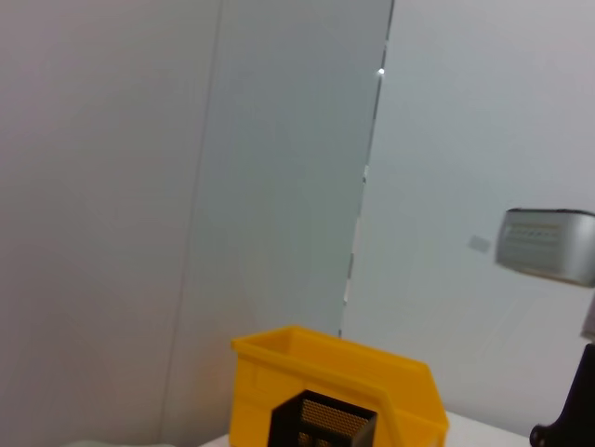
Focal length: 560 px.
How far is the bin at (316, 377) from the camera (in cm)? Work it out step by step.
Physical size ≈ 22.4 cm
Edge pixels: (235, 386), (435, 386)
Apparent size = 435 − 235 = 200 px
Depth = focal length × physical size ÷ apparent size = 560 × 22.4 ÷ 200 = 62.7 cm
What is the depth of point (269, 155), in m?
0.72
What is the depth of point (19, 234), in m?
0.46
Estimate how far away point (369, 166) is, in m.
0.95
